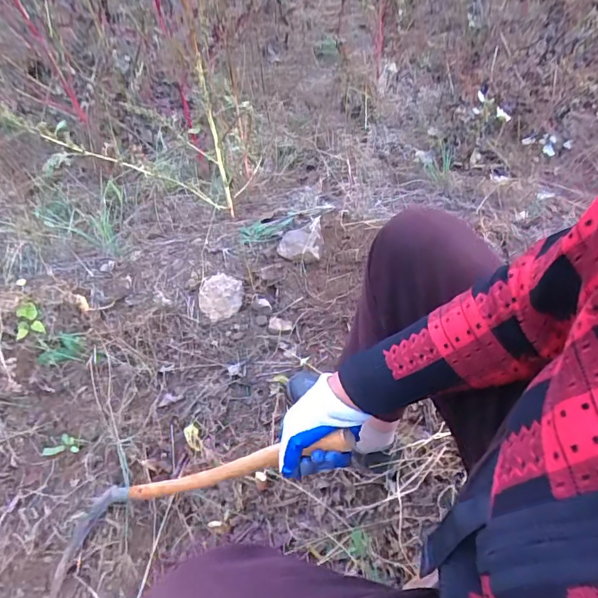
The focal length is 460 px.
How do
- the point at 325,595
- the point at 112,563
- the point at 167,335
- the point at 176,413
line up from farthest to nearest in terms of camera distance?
1. the point at 167,335
2. the point at 176,413
3. the point at 112,563
4. the point at 325,595

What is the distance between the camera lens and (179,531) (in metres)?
0.788

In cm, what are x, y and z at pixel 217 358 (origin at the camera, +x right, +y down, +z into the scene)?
(-17.8, 12.9, 100.1)

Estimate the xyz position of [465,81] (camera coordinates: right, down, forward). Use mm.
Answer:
(500, -655, 1377)

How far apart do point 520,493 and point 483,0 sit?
2074 millimetres

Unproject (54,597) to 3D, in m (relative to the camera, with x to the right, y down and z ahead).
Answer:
(-0.394, 0.481, 0.738)

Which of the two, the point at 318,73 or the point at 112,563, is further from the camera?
the point at 318,73

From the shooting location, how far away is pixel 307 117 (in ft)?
5.827

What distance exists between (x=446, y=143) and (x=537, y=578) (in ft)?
4.278

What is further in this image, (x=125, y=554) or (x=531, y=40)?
(x=531, y=40)

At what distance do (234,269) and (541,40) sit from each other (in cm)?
162.1

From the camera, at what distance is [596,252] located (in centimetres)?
29.4

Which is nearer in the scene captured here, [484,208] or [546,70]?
[484,208]

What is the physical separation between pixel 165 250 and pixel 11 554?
0.714 metres

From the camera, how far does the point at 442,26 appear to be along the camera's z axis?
2.195 m

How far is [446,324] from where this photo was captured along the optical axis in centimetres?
45.0

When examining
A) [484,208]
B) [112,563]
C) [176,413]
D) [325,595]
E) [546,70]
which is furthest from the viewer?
[546,70]

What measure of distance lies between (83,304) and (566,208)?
1.321 m

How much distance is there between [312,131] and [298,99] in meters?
0.315

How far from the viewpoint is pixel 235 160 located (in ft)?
4.506

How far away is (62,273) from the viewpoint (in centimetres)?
116.1

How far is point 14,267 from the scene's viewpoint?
128.0cm

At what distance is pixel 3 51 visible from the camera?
165.3 centimetres
